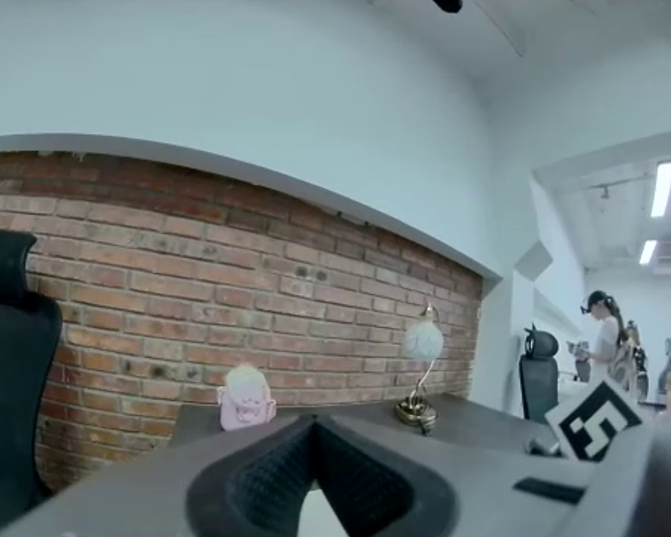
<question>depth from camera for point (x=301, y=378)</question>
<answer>65.7 centimetres</answer>
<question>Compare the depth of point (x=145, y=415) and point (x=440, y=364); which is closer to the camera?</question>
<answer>point (x=145, y=415)</answer>
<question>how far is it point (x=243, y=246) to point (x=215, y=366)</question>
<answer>35.8 centimetres</answer>
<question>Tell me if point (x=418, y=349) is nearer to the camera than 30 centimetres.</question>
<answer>no</answer>
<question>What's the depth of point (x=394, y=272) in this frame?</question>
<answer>90.9 centimetres</answer>
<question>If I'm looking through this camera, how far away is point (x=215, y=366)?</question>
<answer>53.9 centimetres</answer>
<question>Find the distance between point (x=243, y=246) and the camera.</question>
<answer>63.6 centimetres</answer>
